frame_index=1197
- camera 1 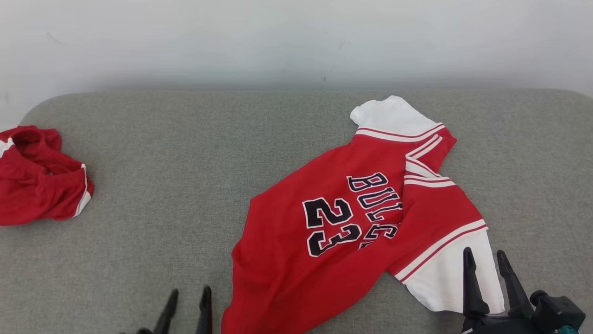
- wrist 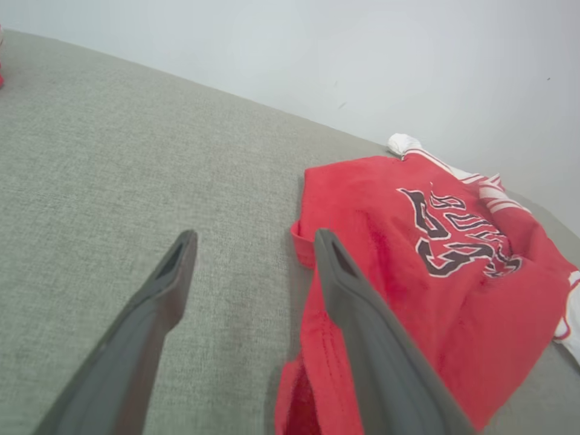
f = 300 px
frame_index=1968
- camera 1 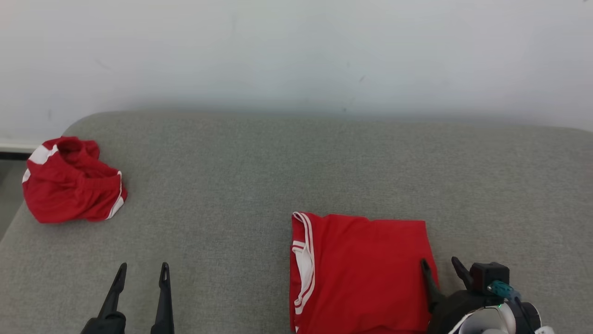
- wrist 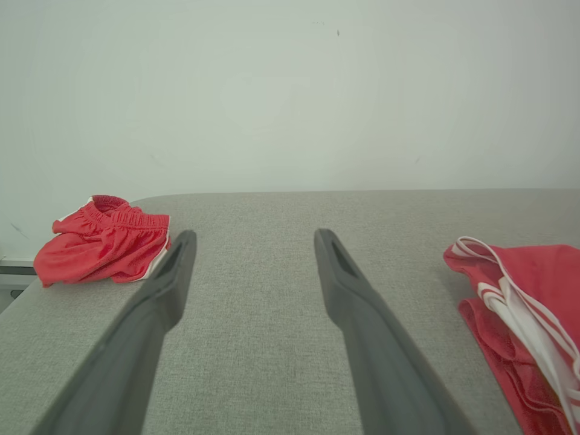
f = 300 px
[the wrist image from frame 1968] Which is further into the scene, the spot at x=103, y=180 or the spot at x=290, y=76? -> The spot at x=103, y=180 is farther.
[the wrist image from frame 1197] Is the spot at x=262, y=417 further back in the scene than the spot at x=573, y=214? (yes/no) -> No
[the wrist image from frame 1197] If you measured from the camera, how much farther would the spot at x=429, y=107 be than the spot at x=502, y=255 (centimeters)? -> Around 36.0 centimeters deeper.
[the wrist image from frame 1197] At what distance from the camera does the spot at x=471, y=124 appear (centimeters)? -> That's 69.1 centimeters.
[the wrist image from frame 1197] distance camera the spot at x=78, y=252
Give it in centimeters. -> The depth is 14.2 centimeters.
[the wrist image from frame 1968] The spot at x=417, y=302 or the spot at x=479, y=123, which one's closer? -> Pretty sure it's the spot at x=417, y=302.
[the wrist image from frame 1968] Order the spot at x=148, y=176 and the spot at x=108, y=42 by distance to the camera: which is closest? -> The spot at x=108, y=42 is the nearer one.
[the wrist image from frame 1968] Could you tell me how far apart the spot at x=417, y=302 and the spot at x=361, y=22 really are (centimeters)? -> The distance is about 51.2 centimeters.
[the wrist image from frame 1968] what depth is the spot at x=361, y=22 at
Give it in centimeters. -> Close to 55.4 centimeters.
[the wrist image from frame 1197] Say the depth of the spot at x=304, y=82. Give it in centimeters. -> Close to 58.6 centimeters.
